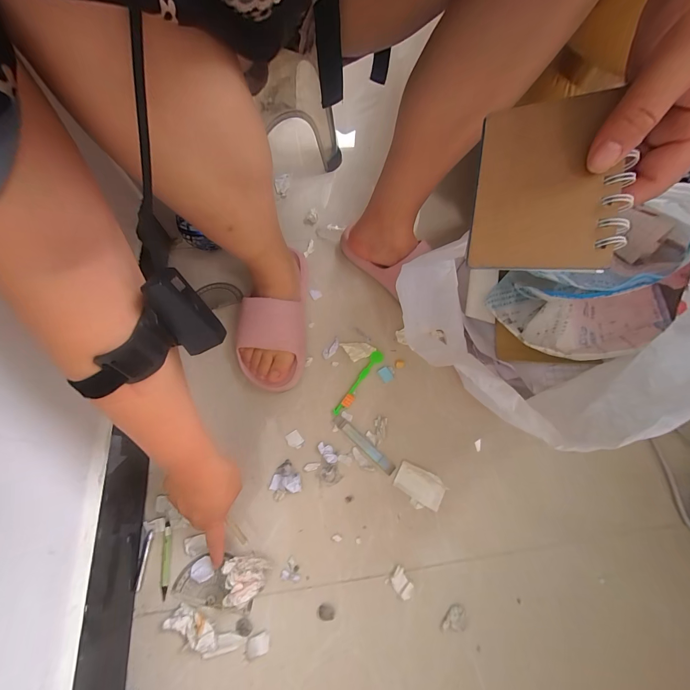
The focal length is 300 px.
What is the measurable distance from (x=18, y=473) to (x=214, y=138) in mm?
326

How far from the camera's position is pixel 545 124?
0.640 feet

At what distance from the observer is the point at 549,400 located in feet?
1.300

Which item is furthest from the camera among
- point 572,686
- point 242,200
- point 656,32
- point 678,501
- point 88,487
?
point 678,501

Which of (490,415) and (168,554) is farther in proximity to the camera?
(490,415)

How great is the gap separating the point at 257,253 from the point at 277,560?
39.2cm

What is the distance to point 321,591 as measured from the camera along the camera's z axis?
1.249 feet

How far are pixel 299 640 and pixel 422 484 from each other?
0.771 feet

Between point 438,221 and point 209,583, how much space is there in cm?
73.6

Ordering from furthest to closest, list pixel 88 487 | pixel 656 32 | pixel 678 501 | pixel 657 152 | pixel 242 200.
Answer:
pixel 678 501, pixel 88 487, pixel 242 200, pixel 657 152, pixel 656 32

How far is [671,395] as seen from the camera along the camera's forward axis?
0.231 m

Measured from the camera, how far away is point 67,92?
0.551 ft

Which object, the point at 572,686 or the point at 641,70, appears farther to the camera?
the point at 572,686

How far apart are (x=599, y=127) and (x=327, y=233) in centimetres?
46.9

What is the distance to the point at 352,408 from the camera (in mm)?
467

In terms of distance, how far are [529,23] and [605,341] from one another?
13.43 inches

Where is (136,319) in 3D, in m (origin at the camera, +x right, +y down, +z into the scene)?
(-0.166, -0.021, 0.241)

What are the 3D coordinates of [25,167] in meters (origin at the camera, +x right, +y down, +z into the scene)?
(-0.166, -0.092, 0.158)

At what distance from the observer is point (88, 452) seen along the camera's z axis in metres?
0.336

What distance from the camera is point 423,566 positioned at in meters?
0.393

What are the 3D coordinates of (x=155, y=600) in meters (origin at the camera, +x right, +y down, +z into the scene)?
(-0.231, 0.312, 0.371)

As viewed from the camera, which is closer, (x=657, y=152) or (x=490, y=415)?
(x=657, y=152)

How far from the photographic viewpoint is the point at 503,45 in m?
0.282
